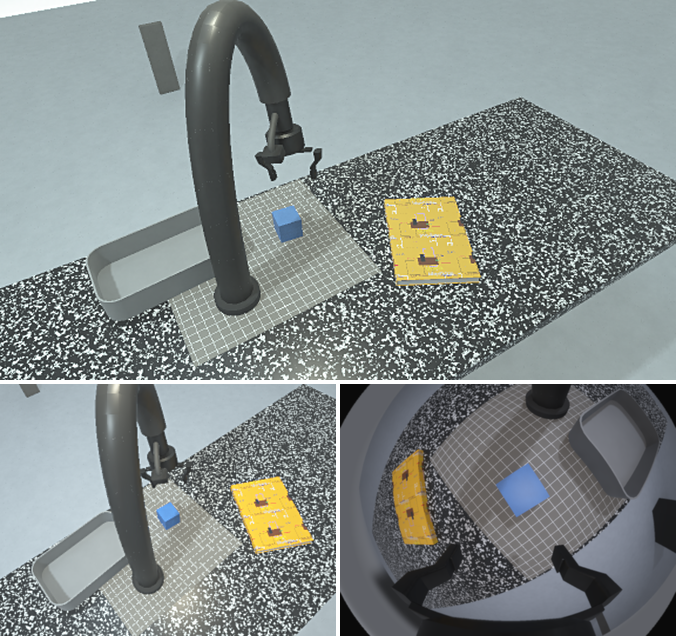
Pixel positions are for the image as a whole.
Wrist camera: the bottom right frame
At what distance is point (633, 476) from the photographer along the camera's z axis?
5.40 inches

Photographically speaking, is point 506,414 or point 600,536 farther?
point 600,536

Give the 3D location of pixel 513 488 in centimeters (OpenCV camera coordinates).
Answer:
(0.8, -2.8, 14.9)

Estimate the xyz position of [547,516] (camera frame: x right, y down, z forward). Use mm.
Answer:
(70, 12, 198)

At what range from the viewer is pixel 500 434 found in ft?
0.62

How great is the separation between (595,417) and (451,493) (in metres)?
0.36

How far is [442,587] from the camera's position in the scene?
0.29 metres

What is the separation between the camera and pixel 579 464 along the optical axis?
17.4 cm

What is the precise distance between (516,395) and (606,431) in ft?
0.69

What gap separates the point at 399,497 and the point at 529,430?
38.8cm

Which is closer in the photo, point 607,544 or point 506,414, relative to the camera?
point 506,414

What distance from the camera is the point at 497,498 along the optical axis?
0.21 metres

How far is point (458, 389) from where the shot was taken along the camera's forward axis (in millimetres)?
178

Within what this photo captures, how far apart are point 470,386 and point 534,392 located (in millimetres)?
206

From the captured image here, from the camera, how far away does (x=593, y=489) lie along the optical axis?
175mm

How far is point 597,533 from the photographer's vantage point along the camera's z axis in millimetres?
186

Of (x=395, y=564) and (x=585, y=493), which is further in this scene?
(x=395, y=564)
